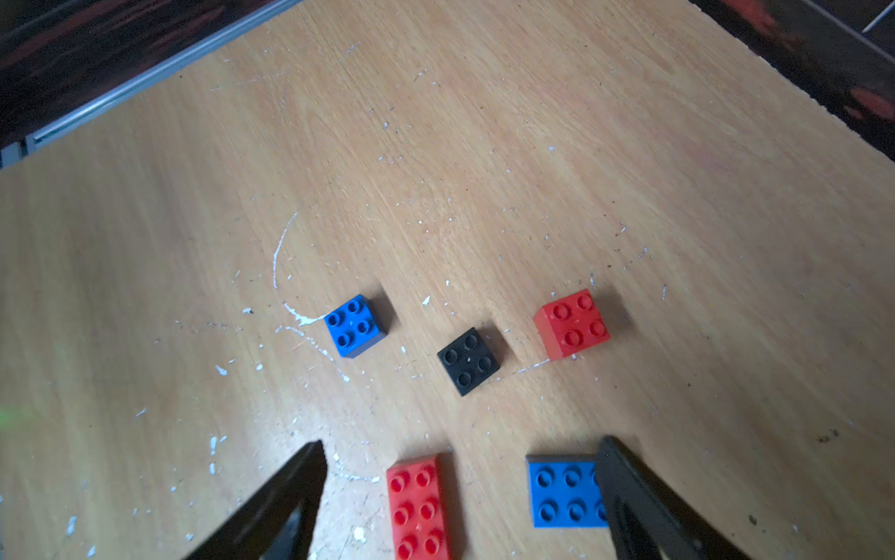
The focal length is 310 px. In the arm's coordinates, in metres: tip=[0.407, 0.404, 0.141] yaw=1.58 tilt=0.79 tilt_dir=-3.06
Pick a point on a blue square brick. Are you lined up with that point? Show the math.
Blue square brick: at (567, 498)
Spot straight below the gripper: (468, 420)
Error right in the image ≈ 0.057 m
Error up in the image ≈ -0.036 m
Image right, in the arm's axes = (cos(yaw), sin(yaw)) = (cos(1.58), sin(1.58)) = (-0.009, 1.000)
Image up, in the arm's axes = (-sin(yaw), cos(yaw)) = (-1.000, -0.009)
Move = error right · image right + error up · image up = 0.057 · (-0.009, 1.000) + (-0.036) · (-1.000, -0.009) = (0.035, 0.057) m
New position = tip + move = (0.407, 0.404) + (0.035, 0.057) = (0.442, 0.461) m
Length of the move = √(0.035² + 0.057²) = 0.067 m
Lined up (within 0.02 m)? 0.067 ≥ 0.02, so no
